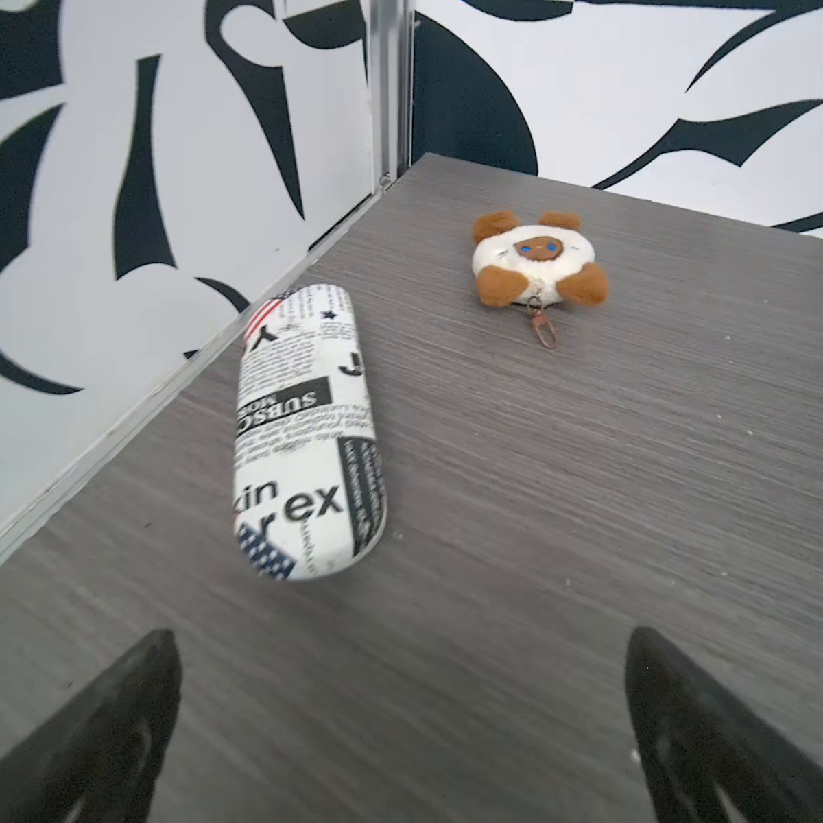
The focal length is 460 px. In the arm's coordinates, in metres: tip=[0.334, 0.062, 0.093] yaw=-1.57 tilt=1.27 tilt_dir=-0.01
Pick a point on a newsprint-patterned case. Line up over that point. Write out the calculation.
Newsprint-patterned case: at (302, 435)
Going straight down, the gripper lands at: (385, 747)
Error right in the image ≈ -0.035 m
Error up in the image ≈ 0.090 m
Image right, in the arm's axes = (cos(yaw), sin(yaw)) = (cos(-1.57), sin(-1.57)) = (0.001, -1.000)
Image up, in the arm's axes = (-sin(yaw), cos(yaw)) = (1.000, 0.001)
Move = error right · image right + error up · image up = -0.035 · (0.001, -1.000) + 0.090 · (1.000, 0.001) = (0.090, 0.035) m
New position = tip + move = (0.334, 0.062) + (0.090, 0.035) = (0.424, 0.097) m
Distance to move = √(0.090² + 0.035²) = 0.097 m
Lined up already (within 0.02 m)? 0.097 ≥ 0.02, so no
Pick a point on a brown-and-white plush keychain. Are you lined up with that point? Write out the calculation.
Brown-and-white plush keychain: at (533, 260)
Going straight down, the gripper lands at: (385, 747)
Error right in the image ≈ 0.086 m
Error up in the image ≈ 0.218 m
Image right, in the arm's axes = (cos(yaw), sin(yaw)) = (cos(-1.57), sin(-1.57)) = (0.001, -1.000)
Image up, in the arm's axes = (-sin(yaw), cos(yaw)) = (1.000, 0.001)
Move = error right · image right + error up · image up = 0.086 · (0.001, -1.000) + 0.218 · (1.000, 0.001) = (0.218, -0.086) m
New position = tip + move = (0.334, 0.062) + (0.218, -0.086) = (0.552, -0.024) m
Distance to move = √(0.218² + (-0.086)²) = 0.234 m
Lined up (within 0.02 m)? 0.234 ≥ 0.02, so no
